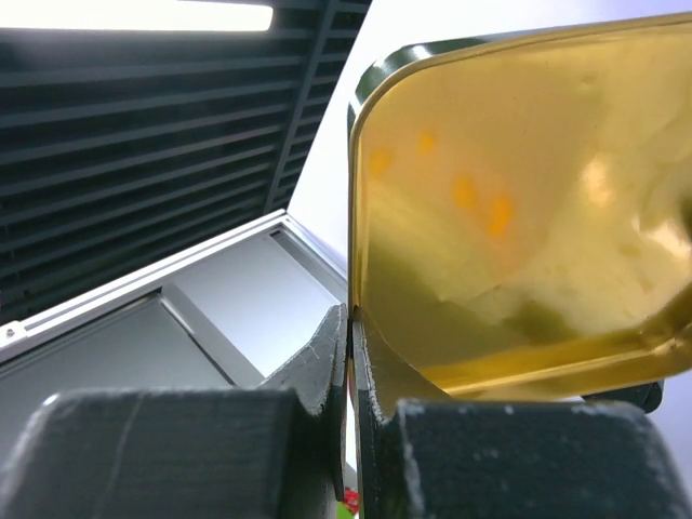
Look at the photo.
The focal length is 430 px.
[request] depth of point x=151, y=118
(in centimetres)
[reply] Roughly 175.9 cm
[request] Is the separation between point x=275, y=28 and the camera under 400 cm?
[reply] Yes
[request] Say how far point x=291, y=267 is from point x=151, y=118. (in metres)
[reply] Roughly 1.362 m
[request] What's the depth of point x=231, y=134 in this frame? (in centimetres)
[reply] Roughly 219.4 cm
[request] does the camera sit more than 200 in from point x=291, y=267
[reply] No
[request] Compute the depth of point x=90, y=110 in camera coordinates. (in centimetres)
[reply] Roughly 151.4 cm
